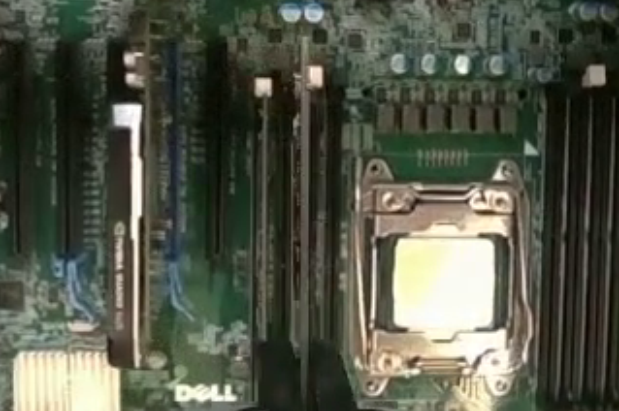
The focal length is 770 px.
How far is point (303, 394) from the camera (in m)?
0.13
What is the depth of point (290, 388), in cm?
12.5
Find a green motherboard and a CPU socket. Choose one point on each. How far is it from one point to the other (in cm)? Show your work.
Green motherboard: at (439, 39), depth ≈ 32.2 cm
CPU socket: at (439, 249), depth ≈ 32.0 cm
Difference across the image ≈ 8.8 cm
Depth difference = 32.2 − 32.0 = 0.2 cm
Distance = √(difference across the image² + depth difference²) = √(8.8² + 0.2²) = 8.8 cm
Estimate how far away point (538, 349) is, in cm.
32.9
